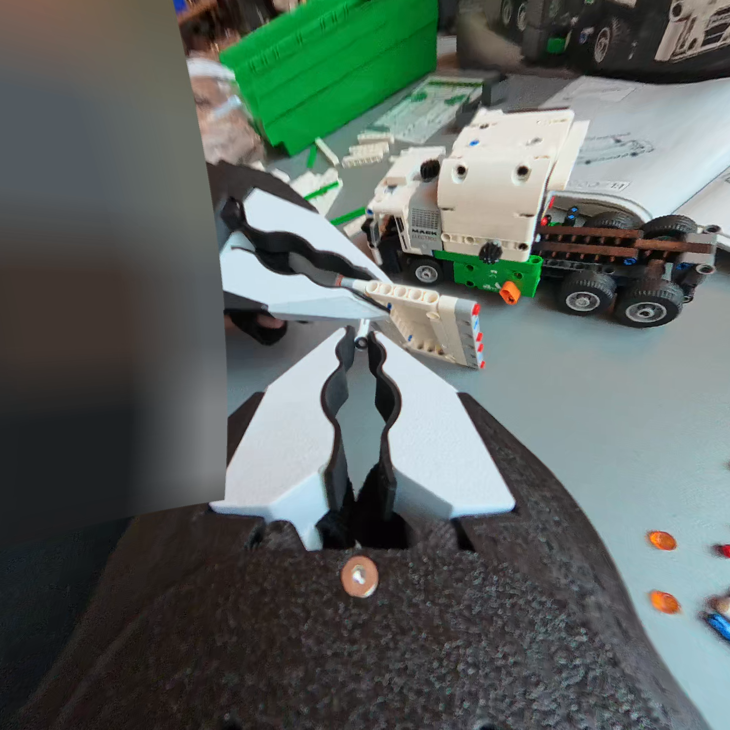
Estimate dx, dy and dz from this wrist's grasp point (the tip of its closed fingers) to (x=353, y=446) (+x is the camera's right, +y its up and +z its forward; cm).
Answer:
(-0.7, -7.1, 5.8)

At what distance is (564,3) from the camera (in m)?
0.315

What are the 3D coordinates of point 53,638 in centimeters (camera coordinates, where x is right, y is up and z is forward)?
(-17.6, -15.5, 17.3)

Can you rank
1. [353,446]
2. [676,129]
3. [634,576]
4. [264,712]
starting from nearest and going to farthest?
[264,712] < [634,576] < [353,446] < [676,129]

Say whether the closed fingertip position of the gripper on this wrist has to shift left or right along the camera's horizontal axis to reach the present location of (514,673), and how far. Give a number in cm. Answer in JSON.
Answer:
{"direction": "right", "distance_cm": 2.0}

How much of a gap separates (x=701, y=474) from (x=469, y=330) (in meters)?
0.135

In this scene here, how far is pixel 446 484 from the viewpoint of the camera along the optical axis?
68 millimetres

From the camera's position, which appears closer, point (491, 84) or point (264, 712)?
point (264, 712)

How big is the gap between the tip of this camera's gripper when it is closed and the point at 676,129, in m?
0.316

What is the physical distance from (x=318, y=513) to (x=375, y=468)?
0.129 m

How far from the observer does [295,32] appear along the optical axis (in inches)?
19.98

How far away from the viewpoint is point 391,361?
0.110 m

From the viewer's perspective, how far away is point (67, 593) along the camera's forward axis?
0.614 ft

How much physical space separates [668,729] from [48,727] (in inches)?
3.04

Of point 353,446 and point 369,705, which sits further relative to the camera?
point 353,446

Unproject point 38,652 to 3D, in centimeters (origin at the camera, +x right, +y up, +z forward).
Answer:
(-17.9, -15.7, 16.8)

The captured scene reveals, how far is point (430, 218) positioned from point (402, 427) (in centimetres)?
17.0

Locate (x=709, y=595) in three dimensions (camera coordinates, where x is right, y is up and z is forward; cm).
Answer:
(14.7, -9.9, 13.1)

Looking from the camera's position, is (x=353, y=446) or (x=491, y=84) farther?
(x=491, y=84)

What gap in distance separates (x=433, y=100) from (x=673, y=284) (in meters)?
0.409

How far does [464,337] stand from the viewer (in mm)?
164

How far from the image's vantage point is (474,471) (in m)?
0.071

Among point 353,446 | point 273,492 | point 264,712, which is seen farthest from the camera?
point 353,446

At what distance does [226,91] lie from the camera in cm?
42.7

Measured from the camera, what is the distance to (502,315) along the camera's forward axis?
0.227 metres

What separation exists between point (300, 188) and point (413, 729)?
445 millimetres

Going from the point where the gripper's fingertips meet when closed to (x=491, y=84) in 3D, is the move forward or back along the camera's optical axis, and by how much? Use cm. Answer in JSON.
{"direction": "forward", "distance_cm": 21.0}
